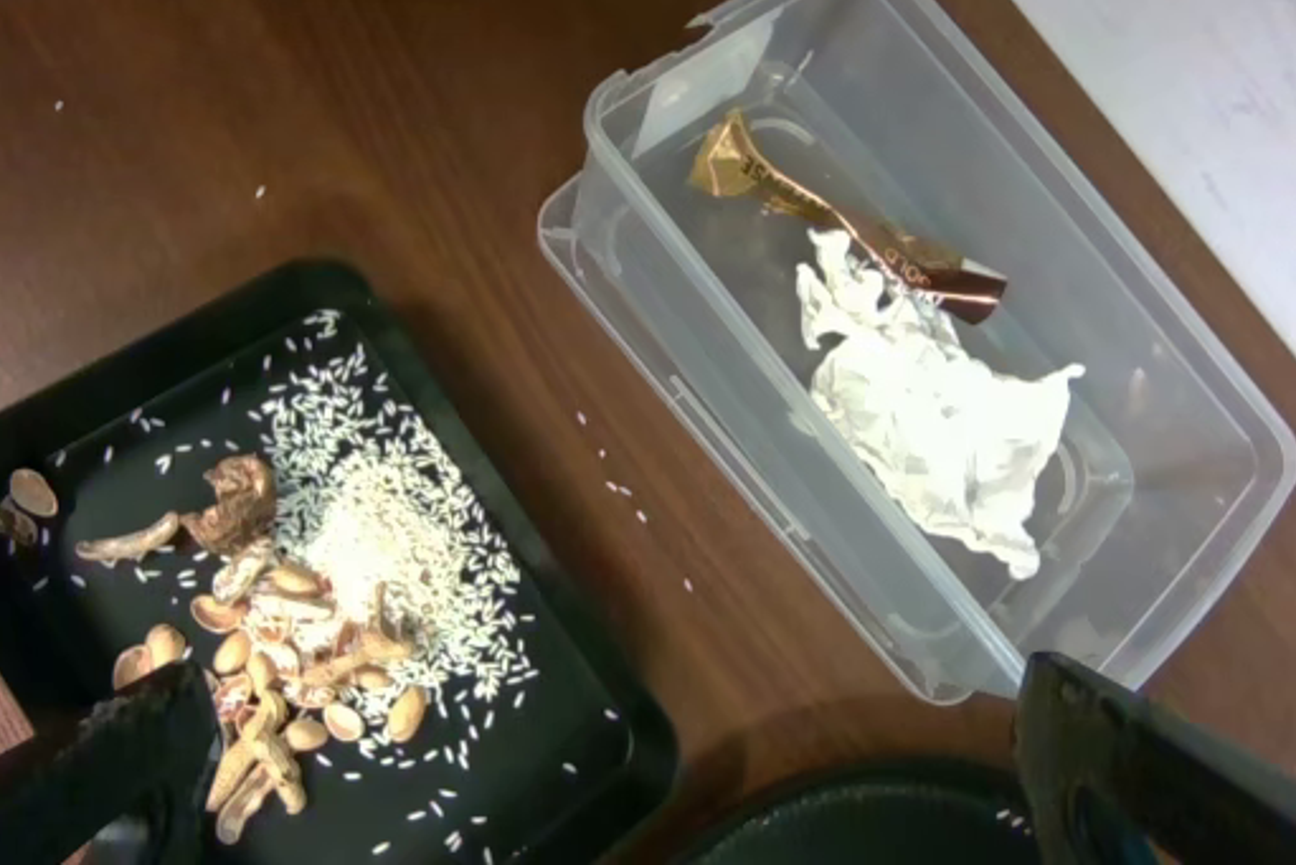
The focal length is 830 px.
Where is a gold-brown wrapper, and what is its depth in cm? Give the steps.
Position in the image: (731, 171)
Edge pixels: (706, 142), (985, 317)
Size in pixels = √((985 - 706)² + (317 - 142)²) = 329 px
True size ≈ 17.0 cm
Distance from the camera = focal length · true size / size in pixels = 830 · 17.0 / 329 = 42.9 cm
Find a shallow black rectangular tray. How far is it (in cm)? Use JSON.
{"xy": [54, 625], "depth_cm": 32.6}
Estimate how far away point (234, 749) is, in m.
0.326
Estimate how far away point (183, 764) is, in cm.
8.8
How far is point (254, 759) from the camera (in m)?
0.326
